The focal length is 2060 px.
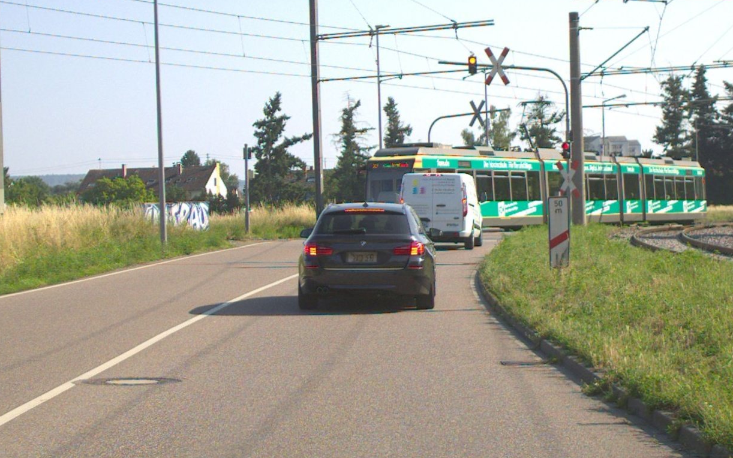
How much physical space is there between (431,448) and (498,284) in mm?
20360

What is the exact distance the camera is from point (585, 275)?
26.3 metres

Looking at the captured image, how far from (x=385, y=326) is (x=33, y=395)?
8.42 m

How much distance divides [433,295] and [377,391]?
14.1 meters

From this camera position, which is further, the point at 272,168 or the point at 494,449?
the point at 272,168

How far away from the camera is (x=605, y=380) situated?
53.6 feet

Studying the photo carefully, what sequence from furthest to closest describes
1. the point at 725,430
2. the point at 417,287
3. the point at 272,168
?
the point at 272,168
the point at 417,287
the point at 725,430

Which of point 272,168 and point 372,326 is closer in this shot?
point 372,326

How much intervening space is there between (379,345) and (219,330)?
278 cm

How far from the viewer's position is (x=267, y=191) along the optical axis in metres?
71.8

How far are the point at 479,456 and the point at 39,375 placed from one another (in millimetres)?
6551

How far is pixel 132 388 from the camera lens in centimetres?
1636

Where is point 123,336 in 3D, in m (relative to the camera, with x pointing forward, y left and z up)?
(22.21, 2.63, -1.15)

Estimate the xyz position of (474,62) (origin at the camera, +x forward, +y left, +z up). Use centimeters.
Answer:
(7434, -388, 597)

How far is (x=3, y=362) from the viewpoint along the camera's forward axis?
19.1 meters

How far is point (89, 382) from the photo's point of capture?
1695 centimetres

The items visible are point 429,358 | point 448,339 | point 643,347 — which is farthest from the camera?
point 448,339

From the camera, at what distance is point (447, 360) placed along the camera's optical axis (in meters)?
18.9

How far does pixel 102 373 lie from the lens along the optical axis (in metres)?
17.7

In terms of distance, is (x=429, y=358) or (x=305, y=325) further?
(x=305, y=325)

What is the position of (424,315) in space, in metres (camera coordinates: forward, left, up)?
(25.40, -0.72, -1.06)

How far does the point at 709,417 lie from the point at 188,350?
833 centimetres

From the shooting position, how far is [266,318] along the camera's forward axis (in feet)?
82.2
